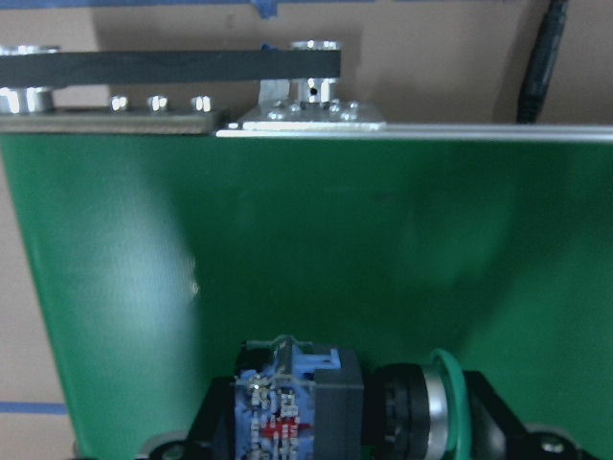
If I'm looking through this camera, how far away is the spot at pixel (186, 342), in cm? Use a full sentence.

From the lens, the spot at pixel (186, 342) is about 17.6 cm away.

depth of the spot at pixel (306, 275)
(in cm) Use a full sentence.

In this image, the depth of the spot at pixel (306, 275) is roughly 16.3 cm.

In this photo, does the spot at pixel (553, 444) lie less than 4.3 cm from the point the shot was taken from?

No

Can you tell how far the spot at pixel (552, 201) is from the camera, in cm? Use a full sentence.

The distance between the lens and the spot at pixel (552, 201) is 15.0 cm.

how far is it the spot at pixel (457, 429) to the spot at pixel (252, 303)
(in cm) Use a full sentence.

Measured in 3D, the distance from the spot at pixel (457, 429) to the spot at pixel (252, 303) is 8.1 cm.

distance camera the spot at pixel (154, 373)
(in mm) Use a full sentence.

Along the camera's viewing axis, the spot at pixel (154, 373) is 182 mm out.

